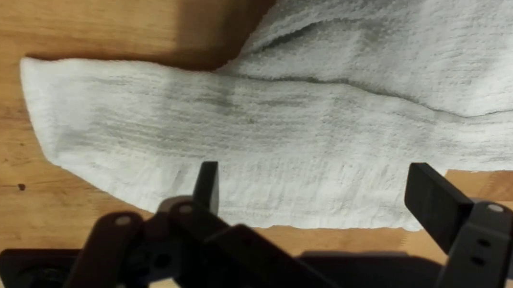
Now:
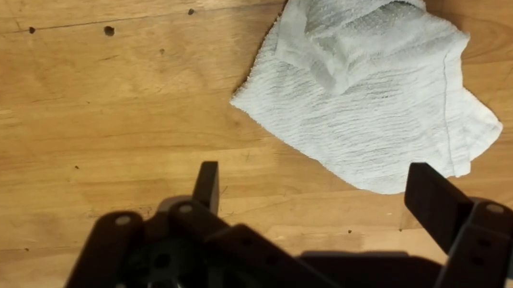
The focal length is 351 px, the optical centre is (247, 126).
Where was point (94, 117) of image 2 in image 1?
out of view
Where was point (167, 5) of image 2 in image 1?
out of view
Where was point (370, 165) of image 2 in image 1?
[503, 81]
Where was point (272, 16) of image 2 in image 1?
out of view
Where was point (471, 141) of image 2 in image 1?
out of view
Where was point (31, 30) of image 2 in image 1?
out of view
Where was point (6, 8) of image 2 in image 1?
out of view
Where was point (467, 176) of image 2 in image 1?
out of view
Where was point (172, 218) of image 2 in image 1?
on the gripper
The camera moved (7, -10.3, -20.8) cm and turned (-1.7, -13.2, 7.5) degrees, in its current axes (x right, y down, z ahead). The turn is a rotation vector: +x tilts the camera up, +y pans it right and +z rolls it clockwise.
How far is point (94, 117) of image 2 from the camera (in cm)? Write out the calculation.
Match in image 1: out of view, so can't triangulate
Estimated depth: about 36.7 cm
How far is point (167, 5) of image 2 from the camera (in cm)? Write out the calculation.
Match in image 1: out of view, so can't triangulate
Estimated depth: about 29.6 cm
